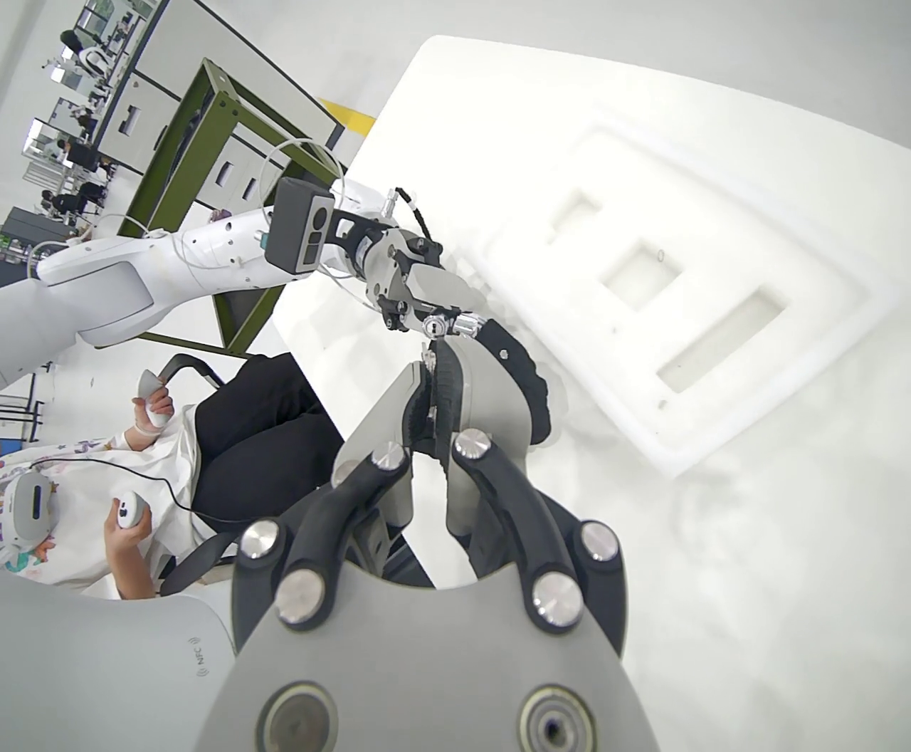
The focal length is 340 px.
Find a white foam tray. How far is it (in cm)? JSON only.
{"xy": [646, 265], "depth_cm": 29.4}
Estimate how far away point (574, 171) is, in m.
0.339
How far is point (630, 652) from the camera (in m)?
0.282
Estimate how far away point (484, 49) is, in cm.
46.3
